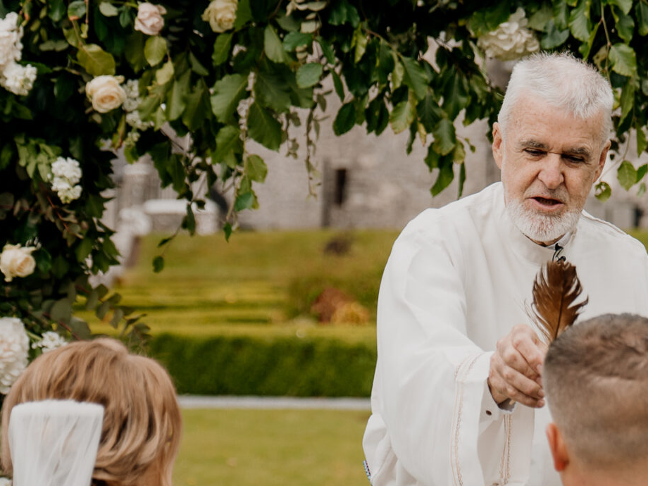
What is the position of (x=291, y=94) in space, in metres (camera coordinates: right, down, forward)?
(-0.09, -0.42, 3.84)

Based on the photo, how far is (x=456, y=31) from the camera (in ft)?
13.1

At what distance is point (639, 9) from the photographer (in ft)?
11.8

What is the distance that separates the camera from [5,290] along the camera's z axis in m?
4.09

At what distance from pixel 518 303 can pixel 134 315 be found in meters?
1.82

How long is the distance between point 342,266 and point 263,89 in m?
20.5

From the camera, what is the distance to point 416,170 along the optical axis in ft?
107

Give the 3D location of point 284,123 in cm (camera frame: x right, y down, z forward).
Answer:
(-12, -36, 411)

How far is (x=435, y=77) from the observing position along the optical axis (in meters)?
3.92

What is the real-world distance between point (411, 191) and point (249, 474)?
22.9 meters

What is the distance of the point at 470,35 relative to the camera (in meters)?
3.97

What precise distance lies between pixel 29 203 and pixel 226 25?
832mm

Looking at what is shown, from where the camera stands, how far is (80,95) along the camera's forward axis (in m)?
4.04

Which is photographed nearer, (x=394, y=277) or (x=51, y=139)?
(x=394, y=277)

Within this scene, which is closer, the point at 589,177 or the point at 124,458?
the point at 124,458

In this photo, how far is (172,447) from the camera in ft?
7.82

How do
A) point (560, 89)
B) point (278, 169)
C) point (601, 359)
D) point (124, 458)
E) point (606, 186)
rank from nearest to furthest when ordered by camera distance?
point (601, 359) → point (124, 458) → point (560, 89) → point (606, 186) → point (278, 169)

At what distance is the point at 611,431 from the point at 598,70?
180 centimetres

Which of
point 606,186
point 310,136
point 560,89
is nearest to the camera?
point 560,89

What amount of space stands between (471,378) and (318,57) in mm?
1664

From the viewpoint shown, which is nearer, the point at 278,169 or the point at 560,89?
the point at 560,89

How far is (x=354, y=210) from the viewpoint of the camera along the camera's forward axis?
34113 millimetres

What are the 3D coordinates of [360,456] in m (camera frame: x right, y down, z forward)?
(0.34, 1.89, 12.05)
